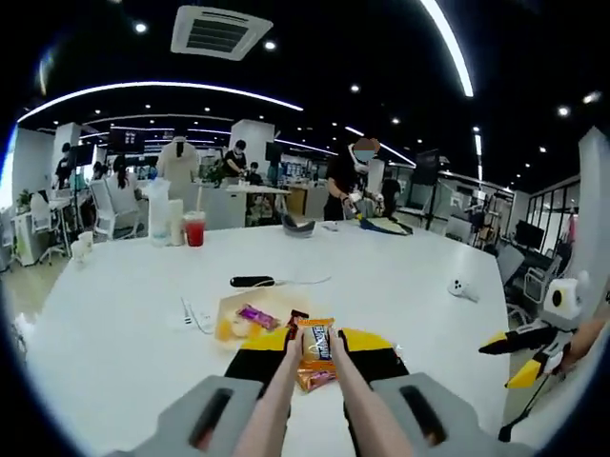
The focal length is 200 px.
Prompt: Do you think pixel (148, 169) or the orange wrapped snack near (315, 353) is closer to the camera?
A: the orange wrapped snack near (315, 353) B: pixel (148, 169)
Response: A

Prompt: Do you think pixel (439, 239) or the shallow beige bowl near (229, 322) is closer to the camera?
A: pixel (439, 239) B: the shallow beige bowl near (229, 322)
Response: B

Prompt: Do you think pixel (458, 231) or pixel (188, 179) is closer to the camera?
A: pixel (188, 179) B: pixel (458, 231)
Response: A

